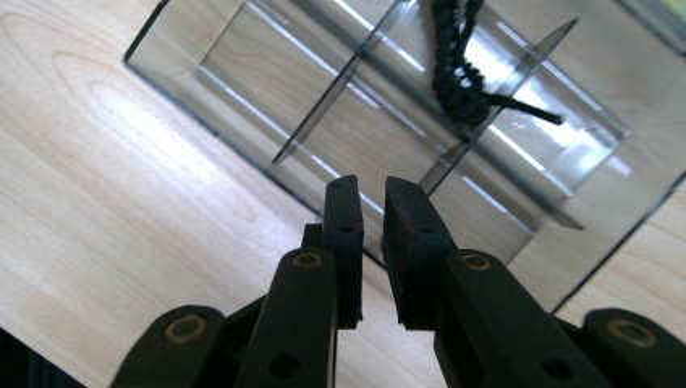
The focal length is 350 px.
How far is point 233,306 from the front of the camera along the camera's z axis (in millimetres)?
182

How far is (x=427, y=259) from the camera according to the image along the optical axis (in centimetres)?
7.6

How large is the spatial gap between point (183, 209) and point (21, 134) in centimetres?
8.8

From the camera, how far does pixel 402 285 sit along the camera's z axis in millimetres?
82

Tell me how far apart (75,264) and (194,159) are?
86 mm

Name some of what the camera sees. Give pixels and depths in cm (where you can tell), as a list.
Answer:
- box (245,83): 16.6 cm
- black coiled cord (457,73)

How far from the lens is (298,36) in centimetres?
16.2

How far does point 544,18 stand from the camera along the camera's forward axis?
157 mm

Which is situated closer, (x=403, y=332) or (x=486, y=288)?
(x=486, y=288)

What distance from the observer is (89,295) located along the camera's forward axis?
0.184m

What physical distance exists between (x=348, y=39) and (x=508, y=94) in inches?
2.97

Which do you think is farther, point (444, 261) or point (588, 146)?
point (588, 146)

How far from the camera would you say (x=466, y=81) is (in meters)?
0.148

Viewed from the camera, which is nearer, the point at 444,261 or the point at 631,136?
the point at 444,261

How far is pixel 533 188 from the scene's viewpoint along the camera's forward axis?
0.552ft

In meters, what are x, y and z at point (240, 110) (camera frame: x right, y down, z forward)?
(-0.049, -0.040, 0.169)

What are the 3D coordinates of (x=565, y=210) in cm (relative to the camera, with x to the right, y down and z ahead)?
(10.8, 0.8, 16.9)

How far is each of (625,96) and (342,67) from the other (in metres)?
0.131
